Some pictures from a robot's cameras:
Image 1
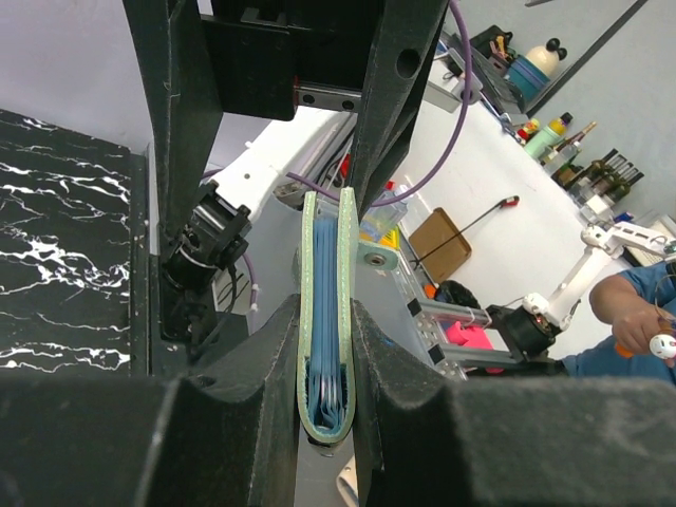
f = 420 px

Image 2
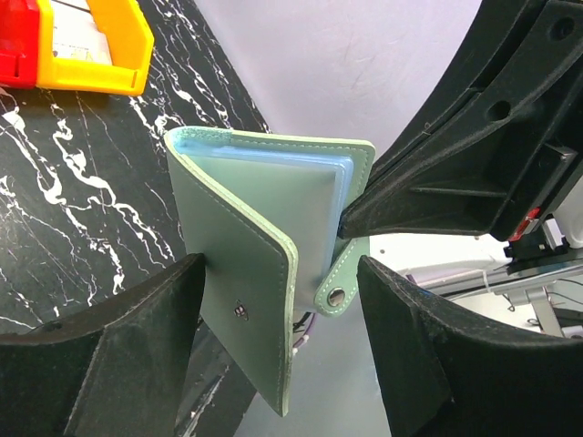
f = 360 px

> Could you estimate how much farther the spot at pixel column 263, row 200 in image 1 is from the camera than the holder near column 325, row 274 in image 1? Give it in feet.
1.2 feet
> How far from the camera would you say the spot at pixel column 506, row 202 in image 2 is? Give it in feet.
0.6 feet
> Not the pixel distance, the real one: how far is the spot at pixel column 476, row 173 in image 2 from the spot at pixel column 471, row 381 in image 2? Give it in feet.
0.4 feet
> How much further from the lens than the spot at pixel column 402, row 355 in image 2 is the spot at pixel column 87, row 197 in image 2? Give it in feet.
0.9 feet
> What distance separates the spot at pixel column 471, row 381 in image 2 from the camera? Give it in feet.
0.2 feet
